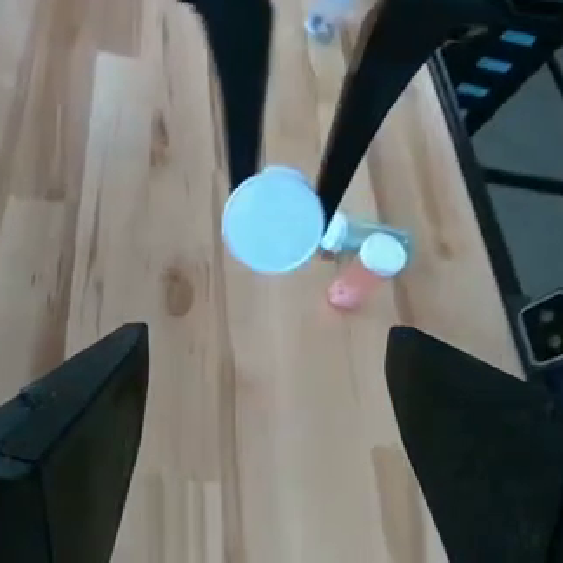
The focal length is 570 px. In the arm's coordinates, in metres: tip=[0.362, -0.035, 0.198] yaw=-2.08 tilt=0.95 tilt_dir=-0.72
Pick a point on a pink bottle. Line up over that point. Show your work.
Pink bottle: pixel (381, 259)
Where the gripper would land: (131, 514)
Gap right in the image ≈ 0.126 m
Gap up in the image ≈ 0.135 m
Image right, in the arm's axes = (cos(yaw), sin(yaw)) = (cos(-2.08), sin(-2.08)) = (-0.487, -0.873)
Image up, in the arm's axes = (-sin(yaw), cos(yaw)) = (0.873, -0.487)
Move = gap right × image right + gap up × image up = 0.126 × (-0.487, -0.873) + 0.135 × (0.873, -0.487) = (0.056, -0.176) m
Target = tip + move = (0.362, -0.035) + (0.056, -0.176) = (0.418, -0.211) m
Distance to move = √(0.056² + (-0.176)²) = 0.185 m
Lined up already (within 0.02 m)? 0.185 ≥ 0.02, so no
